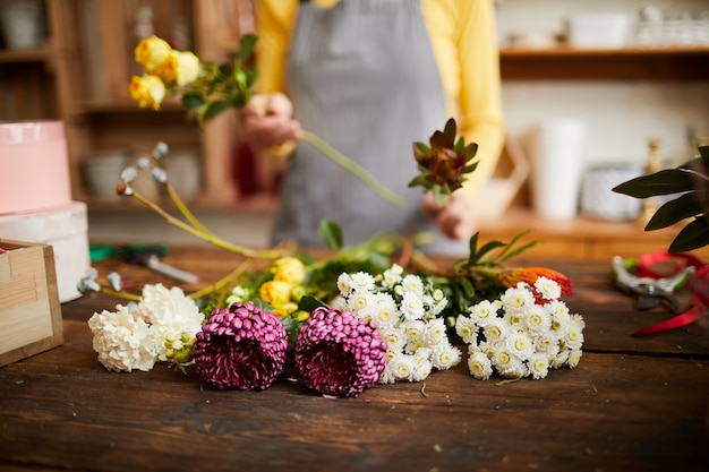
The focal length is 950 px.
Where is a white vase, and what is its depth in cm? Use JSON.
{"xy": [557, 166], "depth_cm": 242.3}
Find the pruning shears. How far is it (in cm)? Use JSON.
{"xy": [143, 258], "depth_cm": 138.8}
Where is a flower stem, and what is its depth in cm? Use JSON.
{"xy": [207, 233], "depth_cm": 116.3}
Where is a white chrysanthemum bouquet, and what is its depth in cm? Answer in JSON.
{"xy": [522, 333], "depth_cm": 94.2}
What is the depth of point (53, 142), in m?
1.170
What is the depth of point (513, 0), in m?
2.572
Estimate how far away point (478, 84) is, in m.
1.671
